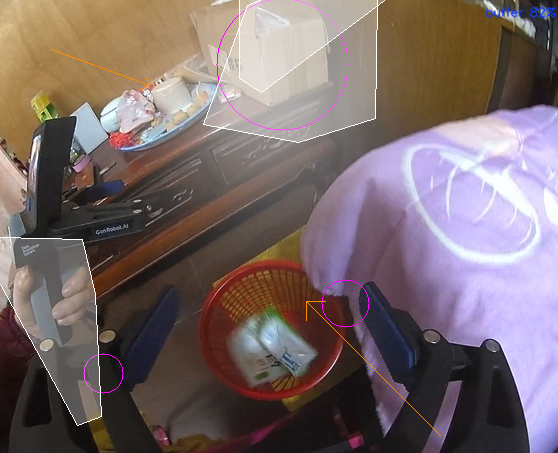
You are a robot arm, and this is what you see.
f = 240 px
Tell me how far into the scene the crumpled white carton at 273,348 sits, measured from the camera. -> 41.4 cm
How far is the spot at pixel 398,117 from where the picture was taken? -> 48.7 cm
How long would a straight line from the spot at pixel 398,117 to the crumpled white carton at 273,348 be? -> 57.8 cm
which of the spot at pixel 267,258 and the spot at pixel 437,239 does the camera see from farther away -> The spot at pixel 267,258
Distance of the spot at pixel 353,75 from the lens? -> 52.3 cm
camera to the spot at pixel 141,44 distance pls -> 54.0 cm
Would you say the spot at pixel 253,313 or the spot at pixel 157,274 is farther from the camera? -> The spot at pixel 157,274
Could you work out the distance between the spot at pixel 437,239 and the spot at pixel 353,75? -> 54.9 cm
